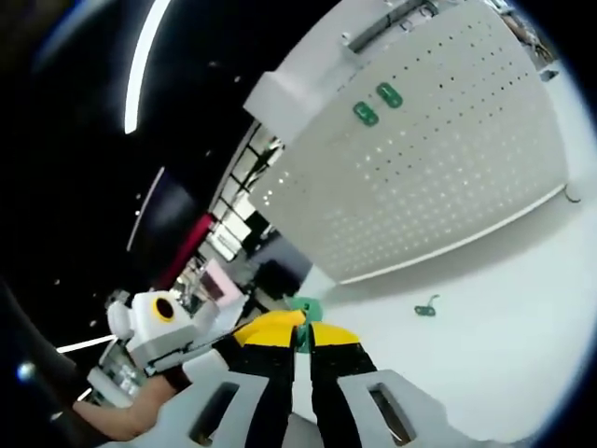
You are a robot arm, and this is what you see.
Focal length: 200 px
the spot at (282,78) camera range ... 2233 millimetres
direct distance the spot at (436,286)–the spot at (282,78) ... 3058 millimetres
nearer item, the spot at (204,365) vs the spot at (436,286) ... The spot at (204,365)
the spot at (154,250)–the spot at (311,185) distance ... 827 millimetres
the spot at (154,250) distance from viewpoint ... 751 millimetres
the spot at (282,250) / the spot at (204,365) distance ... 2573 millimetres
depth at the spot at (318,102) ... 2390 millimetres
